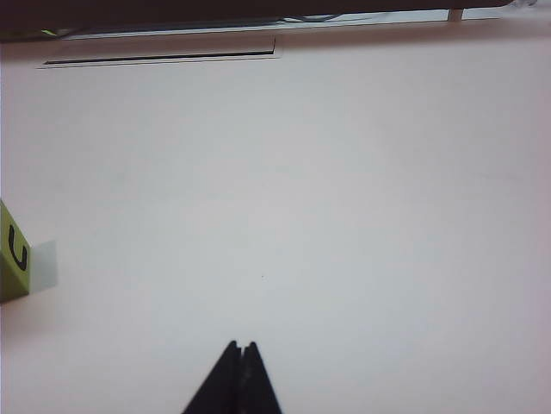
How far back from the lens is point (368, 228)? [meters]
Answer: 0.303 meters
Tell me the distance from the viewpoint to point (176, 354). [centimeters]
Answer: 22.9 centimeters
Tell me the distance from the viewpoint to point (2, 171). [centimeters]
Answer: 39.1 centimeters
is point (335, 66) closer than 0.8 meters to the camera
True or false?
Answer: true
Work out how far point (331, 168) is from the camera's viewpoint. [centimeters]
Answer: 36.9 centimeters
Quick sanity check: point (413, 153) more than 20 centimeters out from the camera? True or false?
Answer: true
